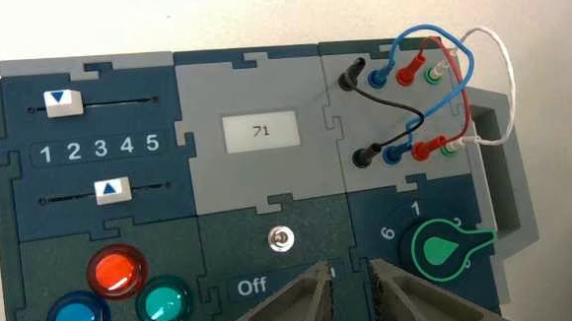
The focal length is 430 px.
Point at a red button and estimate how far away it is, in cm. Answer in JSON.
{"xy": [116, 270], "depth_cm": 24.3}
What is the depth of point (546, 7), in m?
0.47
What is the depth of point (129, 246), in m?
0.25
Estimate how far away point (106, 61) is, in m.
0.27
